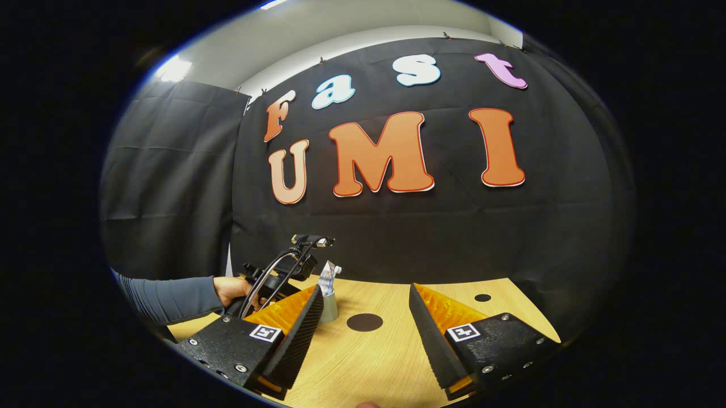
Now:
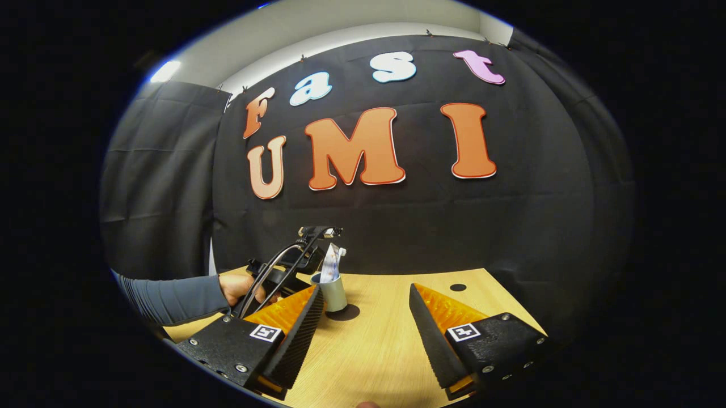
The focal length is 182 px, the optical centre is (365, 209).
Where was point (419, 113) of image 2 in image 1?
[446, 118]
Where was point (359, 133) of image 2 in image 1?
[386, 138]
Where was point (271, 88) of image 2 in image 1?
[291, 91]
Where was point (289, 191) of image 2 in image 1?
[312, 196]
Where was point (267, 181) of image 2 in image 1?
[290, 186]
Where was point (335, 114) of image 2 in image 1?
[360, 118]
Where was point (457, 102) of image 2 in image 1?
[485, 107]
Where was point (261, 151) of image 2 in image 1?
[283, 155]
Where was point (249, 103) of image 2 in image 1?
[269, 106]
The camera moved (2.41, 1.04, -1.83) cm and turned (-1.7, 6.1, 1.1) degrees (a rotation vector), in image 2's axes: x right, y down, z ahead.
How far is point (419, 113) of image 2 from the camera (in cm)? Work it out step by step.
In image 1: (446, 118)
Lens distortion: too large to triangulate
Estimated depth ~ 49.5 cm
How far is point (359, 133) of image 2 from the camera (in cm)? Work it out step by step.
In image 1: (386, 138)
Lens distortion: too large to triangulate
Estimated depth ~ 56.7 cm
